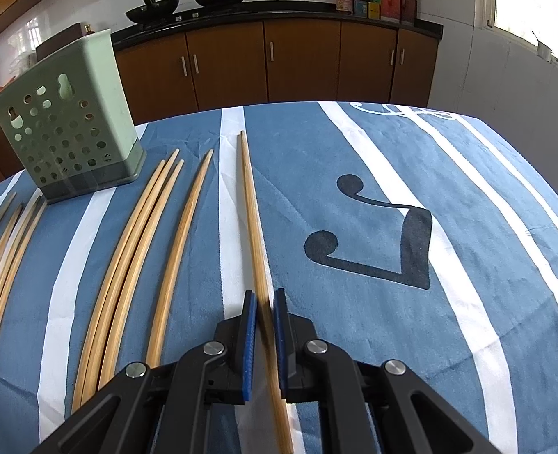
(1) how far is the surface at 449,95 from the surface at 298,173 in real life
Answer in a sentence.
Solution: The actual distance between the surface at 298,173 and the surface at 449,95 is close to 174.2cm.
(2) depth from camera for the surface at 268,72
Answer in a sentence.
Solution: The surface at 268,72 appears at a camera distance of 116.4cm.
(3) What depth would a depth sensor at the camera report for the surface at 316,84? Answer in a sentence.
Solution: Relative to the camera, the surface at 316,84 sits at a depth of 127.1cm.
(4) How far is the surface at 309,380 from me, looking through this camera? Answer in a sentence.
Solution: Relative to the camera, the surface at 309,380 sits at a depth of 6.8cm.
